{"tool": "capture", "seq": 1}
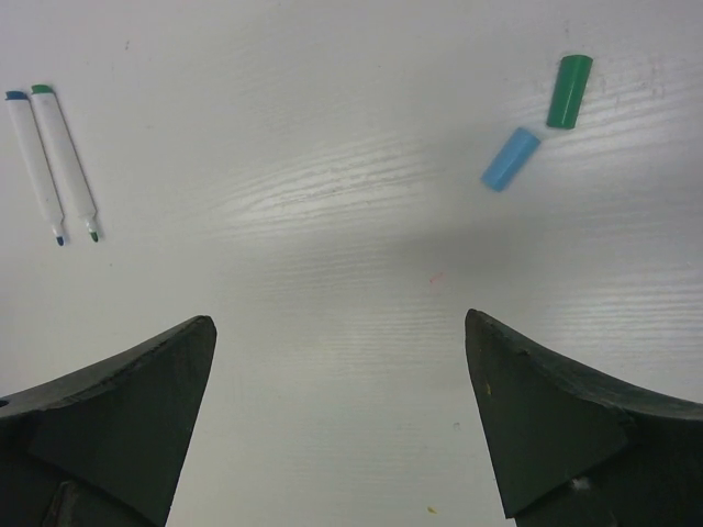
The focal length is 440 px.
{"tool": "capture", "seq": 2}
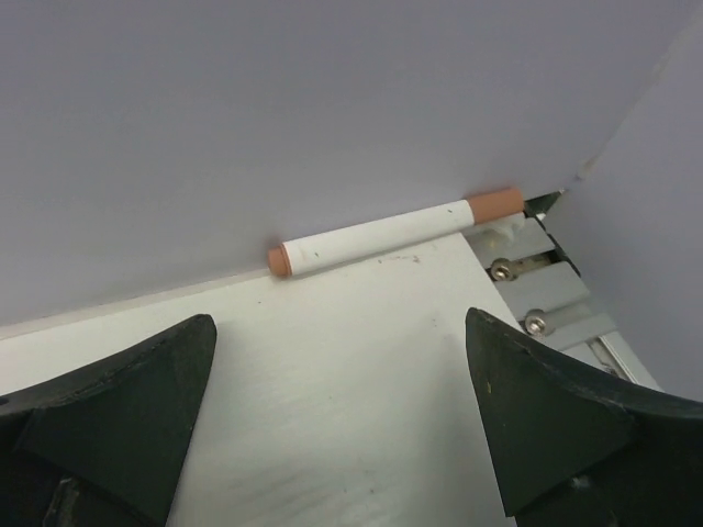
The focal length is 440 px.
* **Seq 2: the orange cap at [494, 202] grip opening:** 1.2cm
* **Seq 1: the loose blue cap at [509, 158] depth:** 20.5cm
